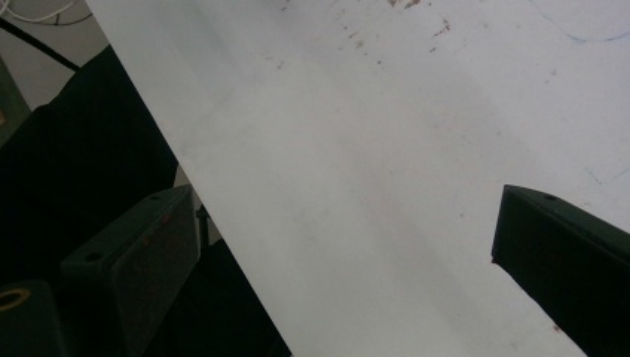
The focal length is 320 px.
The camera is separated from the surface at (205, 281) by 39.6 centimetres.
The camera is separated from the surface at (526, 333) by 21.7 centimetres.
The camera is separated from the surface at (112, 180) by 41.3 centimetres.
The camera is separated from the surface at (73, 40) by 112.8 centimetres.
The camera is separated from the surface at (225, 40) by 28.8 centimetres.
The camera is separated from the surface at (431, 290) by 23.2 centimetres.
